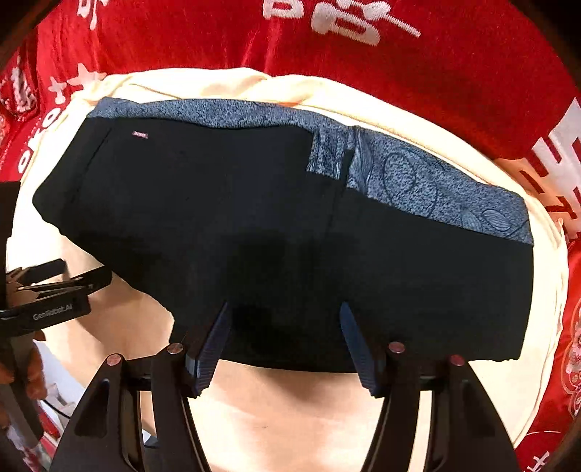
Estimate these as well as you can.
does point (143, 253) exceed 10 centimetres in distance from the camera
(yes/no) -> yes
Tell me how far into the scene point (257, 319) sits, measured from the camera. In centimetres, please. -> I'd estimate 15 centimetres.
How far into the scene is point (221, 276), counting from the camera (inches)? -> It's roughly 6 inches from the lens.
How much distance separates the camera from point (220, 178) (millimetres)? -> 183 millimetres from the camera.
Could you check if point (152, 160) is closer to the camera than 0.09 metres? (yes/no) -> no
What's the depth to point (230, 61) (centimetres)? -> Estimated at 21 centimetres.
